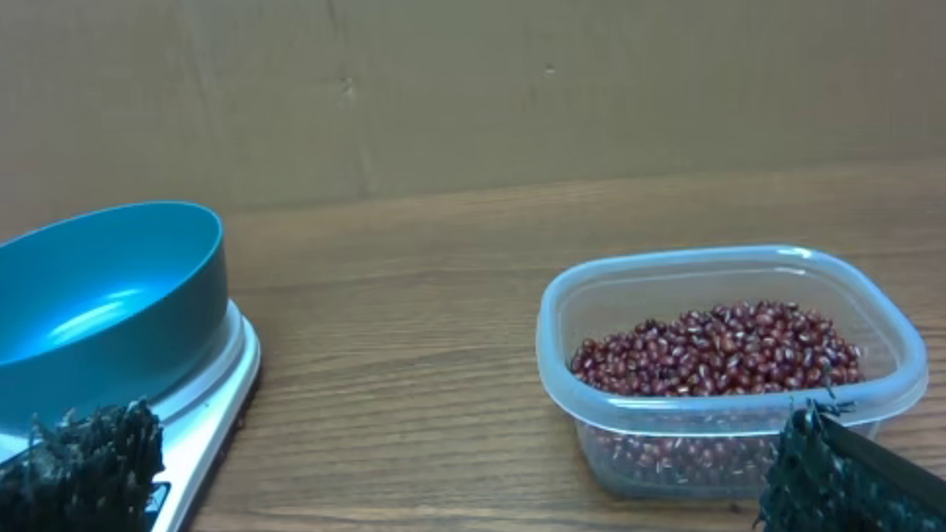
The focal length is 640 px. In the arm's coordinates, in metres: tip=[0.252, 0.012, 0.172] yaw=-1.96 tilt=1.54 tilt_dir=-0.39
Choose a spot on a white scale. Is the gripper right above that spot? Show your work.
White scale: at (214, 388)
Where the gripper would land: below the image
Gap right in the image ≈ -0.170 m
Gap up in the image ≈ 0.211 m
Image right, in the arm's axes = (cos(yaw), sin(yaw)) = (cos(-1.96), sin(-1.96)) = (-0.379, -0.925)
Image up, in the arm's axes = (-sin(yaw), cos(yaw)) = (0.925, -0.379)
Move = gap right × image right + gap up × image up = -0.170 × (-0.379, -0.925) + 0.211 × (0.925, -0.379) = (0.260, 0.077) m
Goal = tip + move = (0.252, 0.012) + (0.260, 0.077) = (0.512, 0.089) m
Distance to move = √(0.260² + 0.077²) = 0.271 m
Lined up (within 0.02 m)? 0.271 ≥ 0.02, so no
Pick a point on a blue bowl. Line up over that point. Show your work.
Blue bowl: at (57, 319)
Where the gripper would land: below the image
Gap right in the image ≈ -0.288 m
Gap up in the image ≈ 0.264 m
Image right, in the arm's axes = (cos(yaw), sin(yaw)) = (cos(-1.96), sin(-1.96)) = (-0.379, -0.925)
Image up, in the arm's axes = (-sin(yaw), cos(yaw)) = (0.925, -0.379)
Move = gap right × image right + gap up × image up = -0.288 × (-0.379, -0.925) + 0.264 × (0.925, -0.379) = (0.353, 0.166) m
Goal = tip + move = (0.252, 0.012) + (0.353, 0.166) = (0.605, 0.178) m
Distance to move = √(0.353² + 0.166²) = 0.390 m
Lined up already (within 0.02 m)? 0.390 ≥ 0.02, so no
